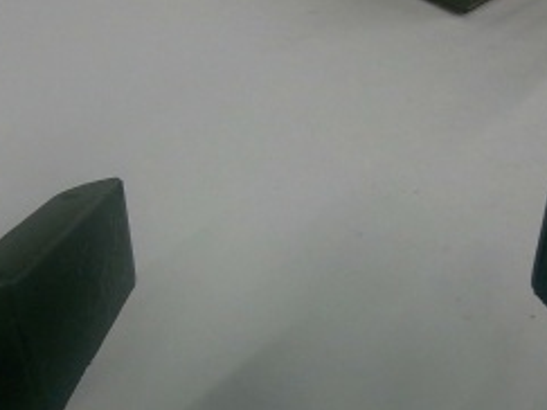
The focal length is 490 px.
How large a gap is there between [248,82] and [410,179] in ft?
0.261

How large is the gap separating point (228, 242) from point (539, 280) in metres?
0.085

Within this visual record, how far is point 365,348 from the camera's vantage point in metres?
0.121

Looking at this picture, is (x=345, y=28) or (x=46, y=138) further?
(x=345, y=28)

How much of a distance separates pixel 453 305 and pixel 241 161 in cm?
8.3

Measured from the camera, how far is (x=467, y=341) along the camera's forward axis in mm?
120

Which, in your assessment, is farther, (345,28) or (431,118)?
(345,28)

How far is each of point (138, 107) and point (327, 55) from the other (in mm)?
81

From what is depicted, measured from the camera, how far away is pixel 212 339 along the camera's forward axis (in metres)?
0.126

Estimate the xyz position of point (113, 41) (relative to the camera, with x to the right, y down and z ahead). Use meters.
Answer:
(-0.072, -0.074, 0.226)

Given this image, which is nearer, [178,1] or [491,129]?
[491,129]

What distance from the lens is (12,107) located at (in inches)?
7.82

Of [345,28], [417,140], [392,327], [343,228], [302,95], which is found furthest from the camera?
[345,28]

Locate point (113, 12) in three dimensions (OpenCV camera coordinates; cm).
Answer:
(-7.7, -9.4, 24.4)

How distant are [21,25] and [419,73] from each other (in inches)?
7.38

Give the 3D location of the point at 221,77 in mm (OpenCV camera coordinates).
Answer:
(-21, -52, 201)

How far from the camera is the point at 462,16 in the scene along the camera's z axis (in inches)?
8.63

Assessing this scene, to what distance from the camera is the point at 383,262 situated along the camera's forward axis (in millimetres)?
137

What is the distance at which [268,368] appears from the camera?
0.392ft

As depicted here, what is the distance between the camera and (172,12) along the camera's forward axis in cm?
24.0

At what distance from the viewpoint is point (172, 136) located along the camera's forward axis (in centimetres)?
18.0

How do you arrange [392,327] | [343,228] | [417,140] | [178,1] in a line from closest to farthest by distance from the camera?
[392,327] → [343,228] → [417,140] → [178,1]
